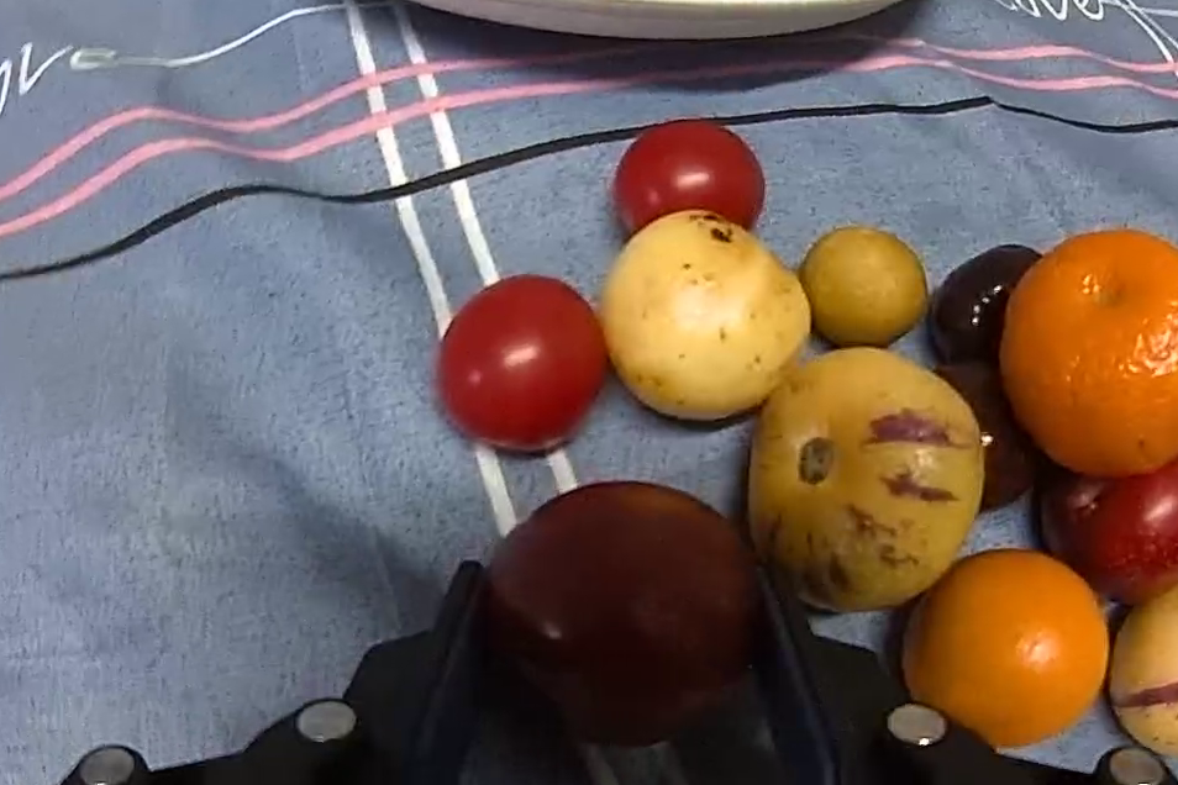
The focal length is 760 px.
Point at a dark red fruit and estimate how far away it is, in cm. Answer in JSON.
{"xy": [624, 607], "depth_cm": 9.6}
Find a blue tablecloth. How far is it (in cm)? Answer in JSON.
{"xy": [64, 469], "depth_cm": 12.4}
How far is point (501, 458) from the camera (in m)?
0.142
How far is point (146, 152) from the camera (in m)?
0.156
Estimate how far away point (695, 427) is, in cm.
15.0
